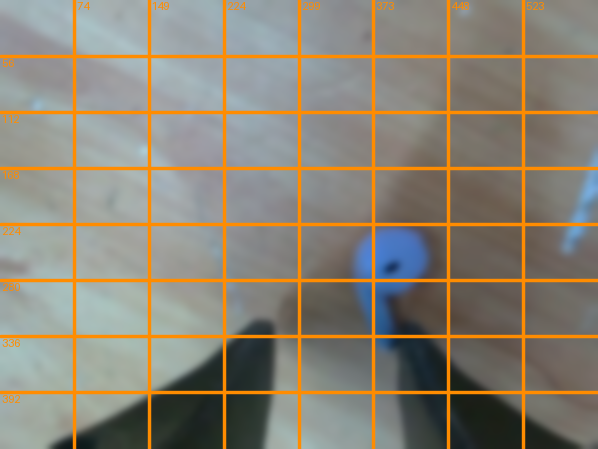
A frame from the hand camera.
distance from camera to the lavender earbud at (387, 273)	5.5 inches
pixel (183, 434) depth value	3.2 inches
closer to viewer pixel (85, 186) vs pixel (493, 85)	Pixel (493, 85)
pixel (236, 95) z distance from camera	5.5 inches
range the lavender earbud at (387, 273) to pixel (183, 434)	2.8 inches
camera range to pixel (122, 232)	6.3 inches
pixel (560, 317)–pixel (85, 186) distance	4.9 inches
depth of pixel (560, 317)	5.3 inches
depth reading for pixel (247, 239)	6.0 inches
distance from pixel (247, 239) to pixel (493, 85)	2.7 inches
